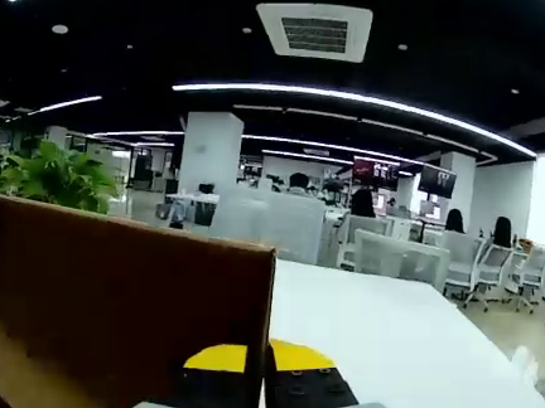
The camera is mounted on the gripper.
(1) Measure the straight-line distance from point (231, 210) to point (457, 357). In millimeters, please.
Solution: 963 mm
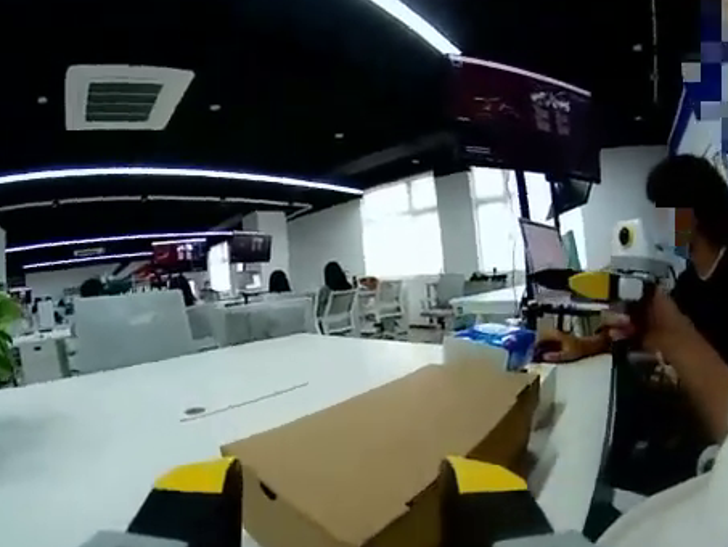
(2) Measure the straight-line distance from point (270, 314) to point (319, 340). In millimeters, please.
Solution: 320 mm
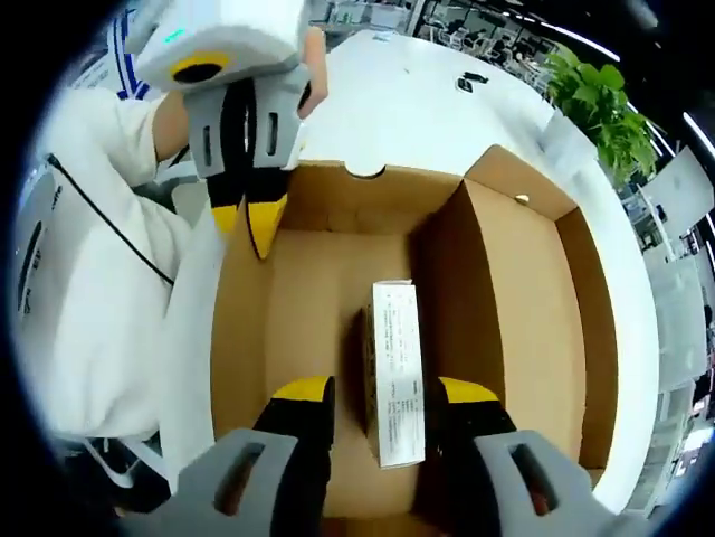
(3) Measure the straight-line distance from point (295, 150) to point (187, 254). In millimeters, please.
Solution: 181 mm
